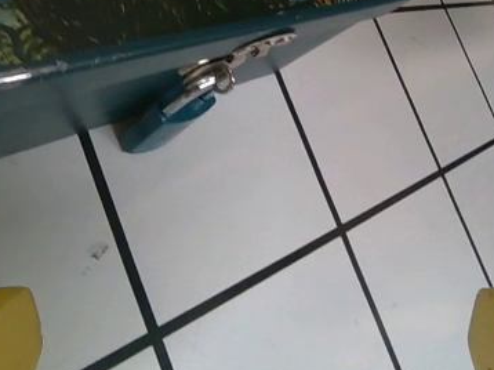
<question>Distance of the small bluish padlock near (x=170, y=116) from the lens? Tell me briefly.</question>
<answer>About 16.4cm.</answer>
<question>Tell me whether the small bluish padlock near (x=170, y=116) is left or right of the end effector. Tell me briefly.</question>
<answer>Looks like left.</answer>
